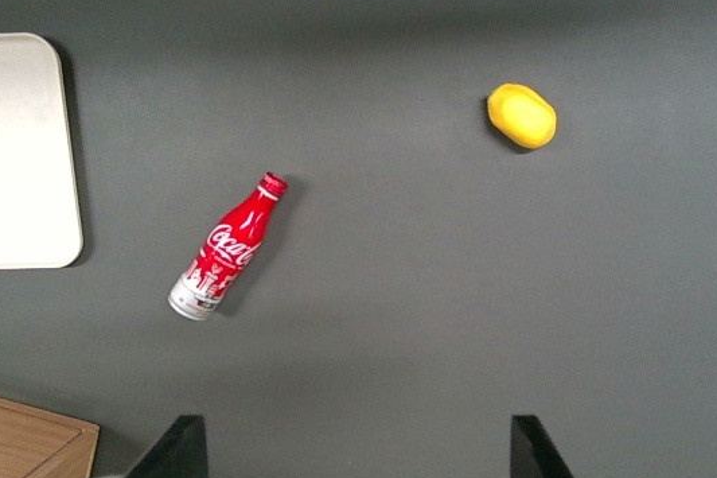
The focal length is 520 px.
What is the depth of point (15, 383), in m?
0.657
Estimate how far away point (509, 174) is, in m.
0.613
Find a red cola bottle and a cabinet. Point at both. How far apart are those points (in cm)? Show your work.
Red cola bottle: at (230, 251), depth ≈ 58.1 cm
Cabinet: at (16, 443), depth ≈ 59.2 cm
Offset across the image ≈ 33.6 cm
Depth offset = 59.2 - 58.1 = 1.1 cm
Distance = √(offset across the image² + depth offset²) = √(33.6² + 1.1²) = 33.6 cm
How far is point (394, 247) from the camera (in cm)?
62.7
